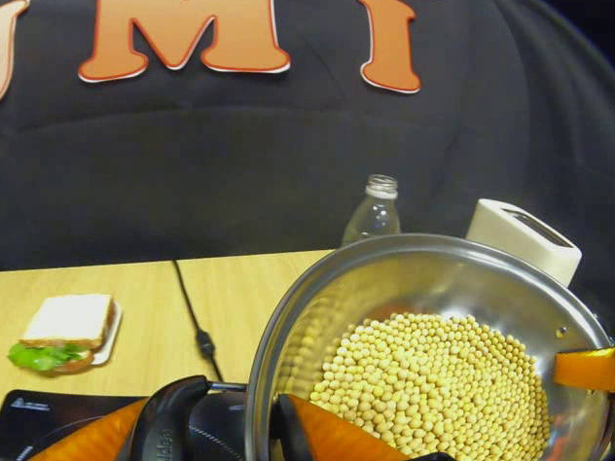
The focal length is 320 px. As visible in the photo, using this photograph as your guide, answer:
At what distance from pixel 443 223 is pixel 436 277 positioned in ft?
1.942

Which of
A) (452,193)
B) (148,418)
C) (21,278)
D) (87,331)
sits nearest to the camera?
(148,418)

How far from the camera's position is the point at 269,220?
609mm

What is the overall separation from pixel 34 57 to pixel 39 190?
282 millimetres

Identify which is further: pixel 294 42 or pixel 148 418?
pixel 294 42

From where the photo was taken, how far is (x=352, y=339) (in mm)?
218

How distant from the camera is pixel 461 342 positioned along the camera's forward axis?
0.746 feet

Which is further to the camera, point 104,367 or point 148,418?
point 104,367

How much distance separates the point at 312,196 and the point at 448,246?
1.327 feet

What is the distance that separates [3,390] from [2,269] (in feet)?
1.375

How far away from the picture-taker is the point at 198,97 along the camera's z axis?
1.408 feet

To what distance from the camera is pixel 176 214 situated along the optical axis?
53.2cm

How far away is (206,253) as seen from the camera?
601 millimetres

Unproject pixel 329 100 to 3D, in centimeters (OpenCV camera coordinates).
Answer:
(5.4, -25.8, 51.1)

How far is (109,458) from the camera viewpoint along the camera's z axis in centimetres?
5.7

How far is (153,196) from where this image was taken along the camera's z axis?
493 millimetres

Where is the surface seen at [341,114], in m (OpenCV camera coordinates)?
(0.074, -0.237, 0.533)

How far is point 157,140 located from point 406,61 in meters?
0.497

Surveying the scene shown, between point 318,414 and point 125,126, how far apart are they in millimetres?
501

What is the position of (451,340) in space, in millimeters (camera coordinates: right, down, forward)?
(129, 97, 231)

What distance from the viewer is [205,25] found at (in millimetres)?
371

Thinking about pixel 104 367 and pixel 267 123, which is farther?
pixel 267 123

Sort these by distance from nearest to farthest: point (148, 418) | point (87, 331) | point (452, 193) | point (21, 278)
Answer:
1. point (148, 418)
2. point (87, 331)
3. point (21, 278)
4. point (452, 193)
